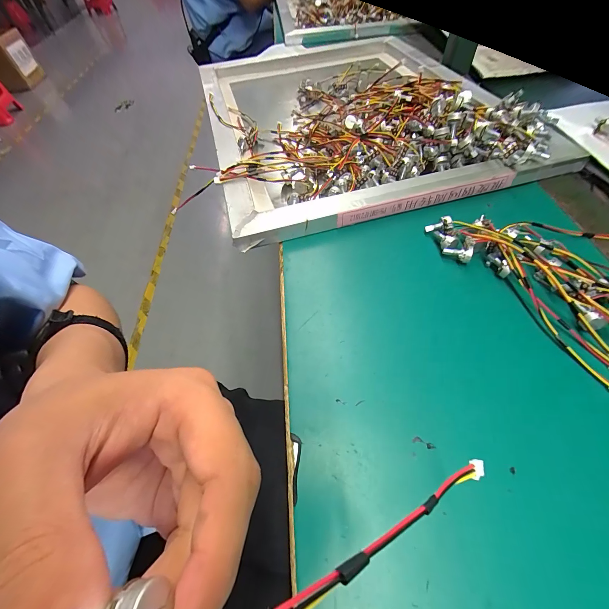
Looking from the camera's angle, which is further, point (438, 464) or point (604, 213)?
point (604, 213)

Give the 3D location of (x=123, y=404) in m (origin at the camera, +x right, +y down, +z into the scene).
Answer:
(-0.067, 0.037, 0.107)

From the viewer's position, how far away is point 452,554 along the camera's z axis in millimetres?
159

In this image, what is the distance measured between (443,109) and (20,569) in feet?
1.467

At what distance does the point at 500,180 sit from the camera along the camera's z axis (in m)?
0.319

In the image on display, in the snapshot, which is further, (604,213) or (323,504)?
(604,213)

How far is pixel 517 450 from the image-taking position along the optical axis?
18.5 centimetres

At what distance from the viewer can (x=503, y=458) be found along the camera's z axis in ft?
0.602

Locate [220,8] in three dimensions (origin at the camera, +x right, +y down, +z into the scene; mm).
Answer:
(-317, -1110, 1082)

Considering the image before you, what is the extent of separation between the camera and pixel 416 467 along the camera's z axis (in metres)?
0.182

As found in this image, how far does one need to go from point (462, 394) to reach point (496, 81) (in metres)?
0.625

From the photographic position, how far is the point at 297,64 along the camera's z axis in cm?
59.3

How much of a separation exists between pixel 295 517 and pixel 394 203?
0.287 m

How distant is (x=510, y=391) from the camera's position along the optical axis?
8.16 inches

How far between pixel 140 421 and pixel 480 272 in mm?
289

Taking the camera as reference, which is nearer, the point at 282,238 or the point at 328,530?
the point at 328,530

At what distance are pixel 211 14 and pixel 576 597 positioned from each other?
5.459 feet

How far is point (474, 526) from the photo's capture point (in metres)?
0.165

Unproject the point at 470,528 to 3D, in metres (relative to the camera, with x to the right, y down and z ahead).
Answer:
(0.095, 0.128, 0.165)

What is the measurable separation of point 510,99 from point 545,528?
41.1 cm

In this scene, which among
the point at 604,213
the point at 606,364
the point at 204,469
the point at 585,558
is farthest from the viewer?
the point at 604,213

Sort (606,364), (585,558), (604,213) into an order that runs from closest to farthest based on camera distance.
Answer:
(585,558) < (606,364) < (604,213)

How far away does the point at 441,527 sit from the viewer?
0.165 metres
